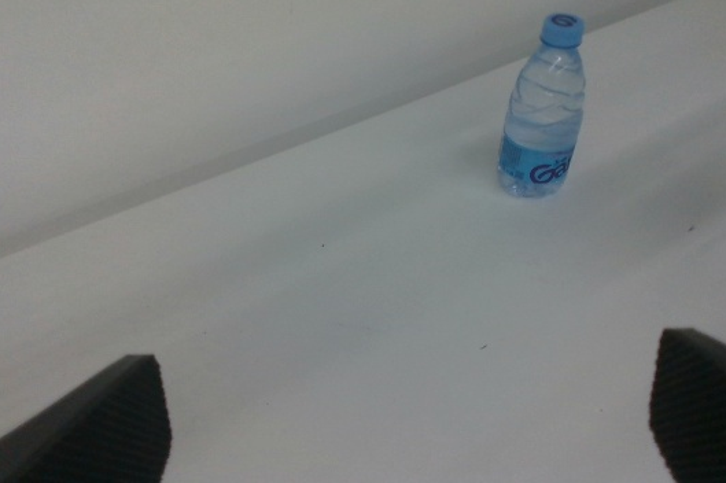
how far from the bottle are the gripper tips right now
43.7 centimeters
